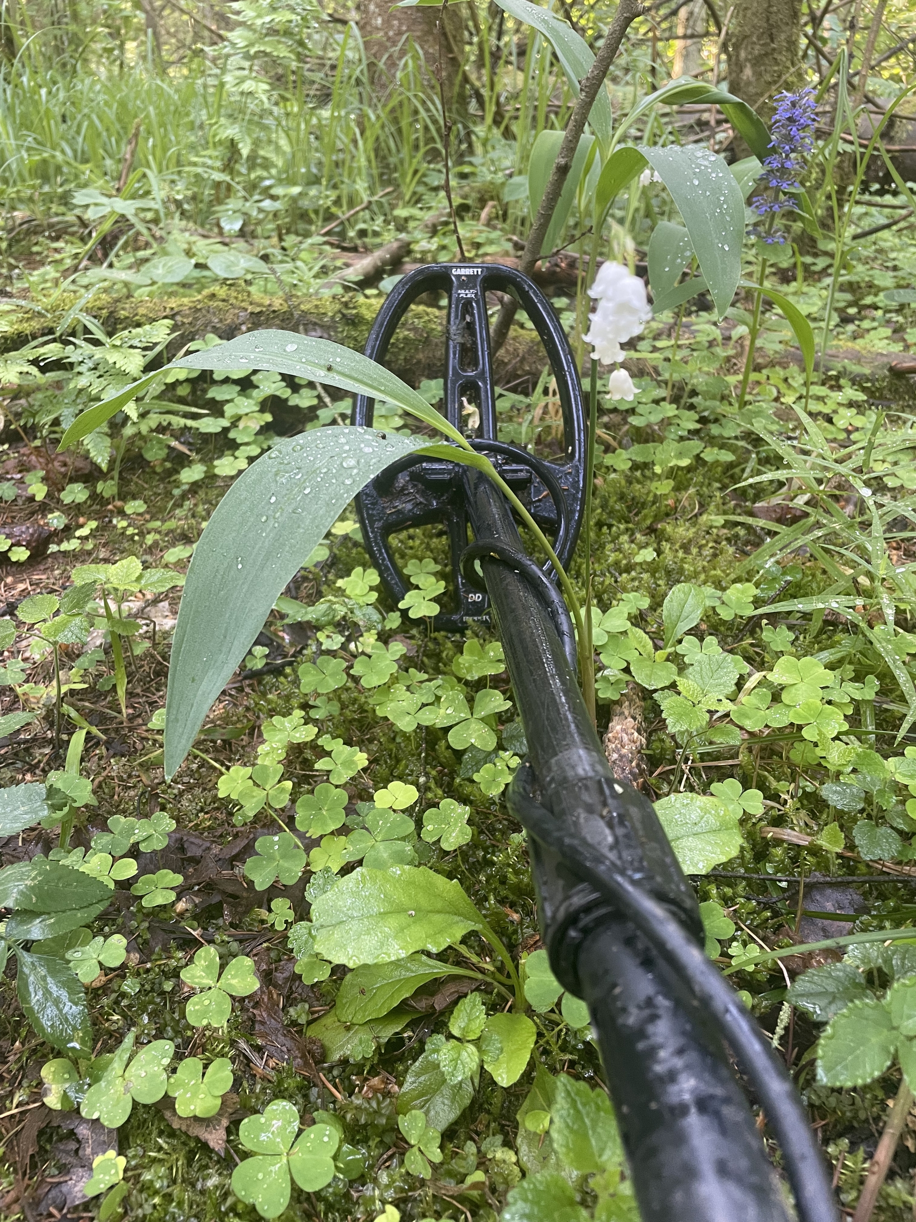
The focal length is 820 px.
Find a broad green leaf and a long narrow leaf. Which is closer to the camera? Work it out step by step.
Broad green leaf: pixel (260, 560), depth ≈ 31.2 cm
Long narrow leaf: pixel (280, 361), depth ≈ 35.9 cm
Depths: 31.2 < 35.9
Closer to the camera: broad green leaf
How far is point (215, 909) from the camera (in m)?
0.451
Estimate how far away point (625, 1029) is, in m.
0.229
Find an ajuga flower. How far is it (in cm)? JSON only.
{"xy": [786, 154], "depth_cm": 65.5}
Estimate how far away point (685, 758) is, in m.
0.495
